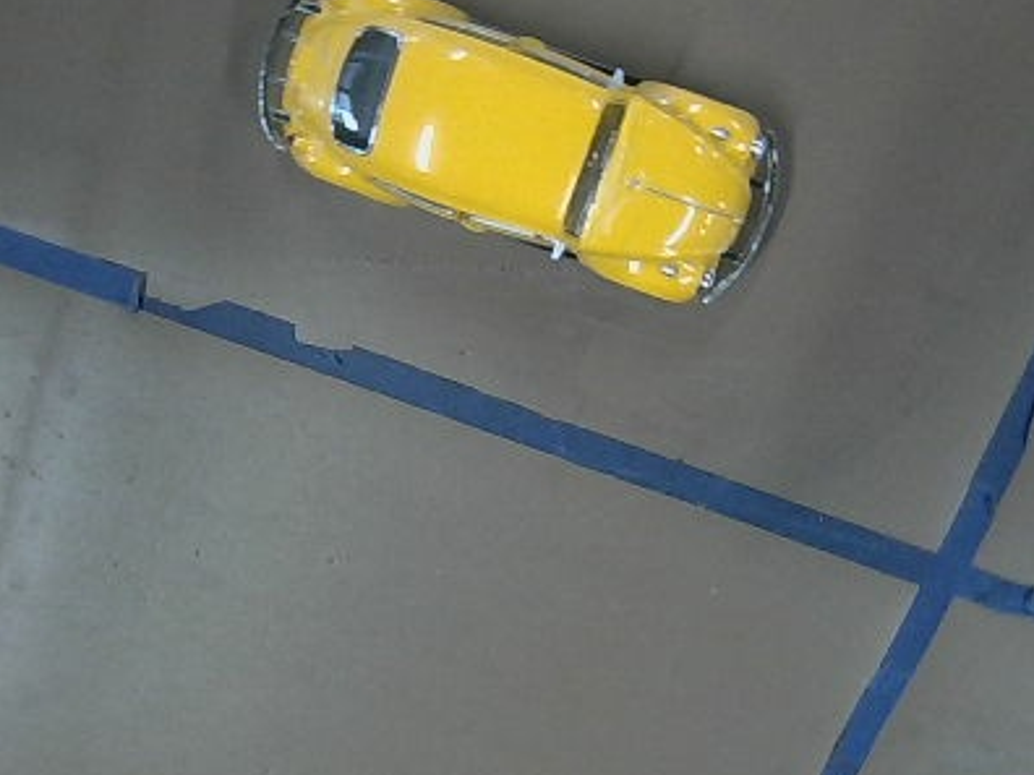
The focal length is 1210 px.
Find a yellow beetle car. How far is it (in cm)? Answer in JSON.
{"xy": [408, 103], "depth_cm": 27.0}
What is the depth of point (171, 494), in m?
0.340
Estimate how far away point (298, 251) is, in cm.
31.9
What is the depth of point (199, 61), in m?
0.306
